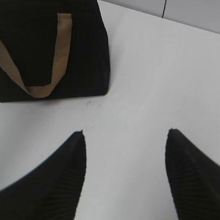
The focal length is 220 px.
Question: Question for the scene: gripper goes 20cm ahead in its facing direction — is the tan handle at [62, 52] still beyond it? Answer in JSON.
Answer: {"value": true}

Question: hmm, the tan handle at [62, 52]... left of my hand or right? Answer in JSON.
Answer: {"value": "left"}

